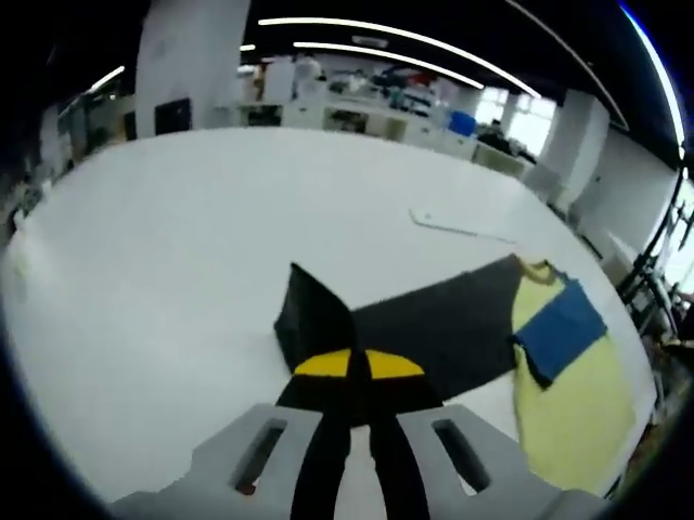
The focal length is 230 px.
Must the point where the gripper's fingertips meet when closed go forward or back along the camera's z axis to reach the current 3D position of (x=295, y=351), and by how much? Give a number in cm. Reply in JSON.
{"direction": "forward", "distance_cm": 3.3}

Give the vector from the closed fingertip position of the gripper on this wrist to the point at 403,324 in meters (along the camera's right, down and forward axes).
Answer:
(0.049, 0.018, 0.090)

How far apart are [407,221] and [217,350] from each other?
0.321 metres

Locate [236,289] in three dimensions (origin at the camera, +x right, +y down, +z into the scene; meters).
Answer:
(-0.122, 0.037, 0.213)

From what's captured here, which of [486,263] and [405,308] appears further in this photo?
[486,263]

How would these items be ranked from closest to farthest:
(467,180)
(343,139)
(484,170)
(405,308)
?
(405,308) → (467,180) → (343,139) → (484,170)

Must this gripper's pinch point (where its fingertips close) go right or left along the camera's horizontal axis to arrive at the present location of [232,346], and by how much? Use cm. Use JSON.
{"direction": "left", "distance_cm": 10.4}

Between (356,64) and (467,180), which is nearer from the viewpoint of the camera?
(467,180)

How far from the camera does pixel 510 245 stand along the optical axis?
38.3 centimetres

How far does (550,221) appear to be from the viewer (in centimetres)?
59.1

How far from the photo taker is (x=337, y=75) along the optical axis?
452.3cm

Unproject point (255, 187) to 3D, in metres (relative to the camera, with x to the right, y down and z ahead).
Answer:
(-0.182, -0.120, 0.380)

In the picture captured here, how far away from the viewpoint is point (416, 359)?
0.185 meters

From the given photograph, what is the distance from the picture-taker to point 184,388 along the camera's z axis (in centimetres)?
12.4

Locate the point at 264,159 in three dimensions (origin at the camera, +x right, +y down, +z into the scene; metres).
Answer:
(-0.221, -0.227, 0.493)

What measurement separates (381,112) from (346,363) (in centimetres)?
239.6

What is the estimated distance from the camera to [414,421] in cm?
5.3

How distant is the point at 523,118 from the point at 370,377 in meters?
6.247

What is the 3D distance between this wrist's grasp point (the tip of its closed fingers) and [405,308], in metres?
0.119

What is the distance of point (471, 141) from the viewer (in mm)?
1977

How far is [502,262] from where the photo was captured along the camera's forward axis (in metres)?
0.322

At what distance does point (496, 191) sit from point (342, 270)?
2.126 feet

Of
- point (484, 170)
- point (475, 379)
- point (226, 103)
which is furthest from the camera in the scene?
point (226, 103)

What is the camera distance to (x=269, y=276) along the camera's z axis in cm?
23.5

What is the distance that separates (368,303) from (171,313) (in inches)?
8.09

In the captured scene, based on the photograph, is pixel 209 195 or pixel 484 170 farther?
pixel 484 170

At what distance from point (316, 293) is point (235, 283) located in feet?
0.445
